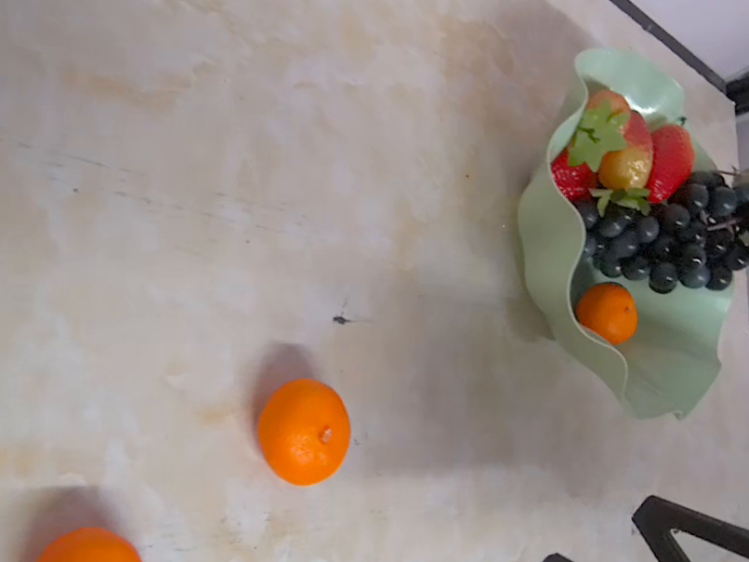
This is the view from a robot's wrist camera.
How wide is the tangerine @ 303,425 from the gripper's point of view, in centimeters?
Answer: 4.0 cm.
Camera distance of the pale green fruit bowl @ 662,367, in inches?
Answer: 16.9 in.
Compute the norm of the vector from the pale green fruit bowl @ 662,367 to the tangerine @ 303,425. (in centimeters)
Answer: 30.1 cm.
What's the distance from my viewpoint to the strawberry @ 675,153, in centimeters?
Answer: 42.1 cm.
